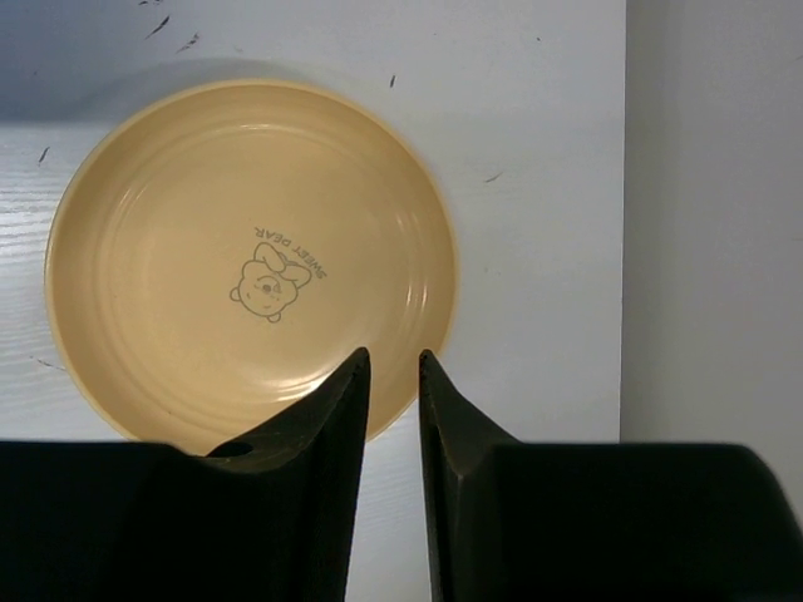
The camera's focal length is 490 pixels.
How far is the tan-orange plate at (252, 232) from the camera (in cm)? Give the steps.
Real size ~ 19.6 cm
Edges: (45, 284), (453, 244)
Apparent size = sqrt((453 - 45)**2 + (284 - 244)**2) = 410 px
Depth = focal length * real size / apparent size = 490 * 19.6 / 410 = 23.4 cm
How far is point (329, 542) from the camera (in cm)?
7.6
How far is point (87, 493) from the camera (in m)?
0.03
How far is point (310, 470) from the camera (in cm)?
6.5
